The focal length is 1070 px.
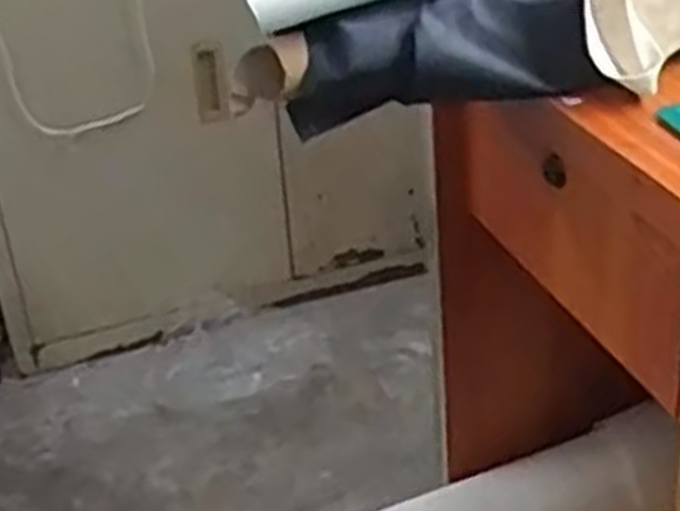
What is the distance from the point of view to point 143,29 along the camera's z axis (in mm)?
1436

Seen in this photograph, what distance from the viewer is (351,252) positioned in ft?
5.615

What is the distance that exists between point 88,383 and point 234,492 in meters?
0.333

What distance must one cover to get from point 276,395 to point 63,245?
0.417 m

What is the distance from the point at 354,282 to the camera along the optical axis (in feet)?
5.534

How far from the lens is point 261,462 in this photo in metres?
1.421

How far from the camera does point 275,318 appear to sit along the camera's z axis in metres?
1.605

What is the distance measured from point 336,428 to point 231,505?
0.167m

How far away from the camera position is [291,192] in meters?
1.641

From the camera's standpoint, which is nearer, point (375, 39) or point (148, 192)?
point (375, 39)

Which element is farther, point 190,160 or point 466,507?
point 190,160

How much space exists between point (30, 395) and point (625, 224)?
114.2 centimetres

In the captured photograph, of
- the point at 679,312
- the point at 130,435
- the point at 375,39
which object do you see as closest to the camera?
the point at 679,312

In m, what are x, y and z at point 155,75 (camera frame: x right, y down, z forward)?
(-0.246, -0.240, 1.415)

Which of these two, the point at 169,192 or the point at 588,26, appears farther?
the point at 169,192

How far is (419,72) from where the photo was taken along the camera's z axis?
0.621m

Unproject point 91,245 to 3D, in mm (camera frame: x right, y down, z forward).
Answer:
(-380, -16, 1636)

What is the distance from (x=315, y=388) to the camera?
1509 millimetres

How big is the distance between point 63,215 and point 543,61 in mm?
1057

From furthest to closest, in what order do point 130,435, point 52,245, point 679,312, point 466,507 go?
1. point 52,245
2. point 130,435
3. point 466,507
4. point 679,312

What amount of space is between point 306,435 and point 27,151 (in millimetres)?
554

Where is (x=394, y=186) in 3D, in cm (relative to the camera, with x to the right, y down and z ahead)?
(8.5, -10.8, 167.8)

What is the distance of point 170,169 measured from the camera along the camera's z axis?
155.5 centimetres
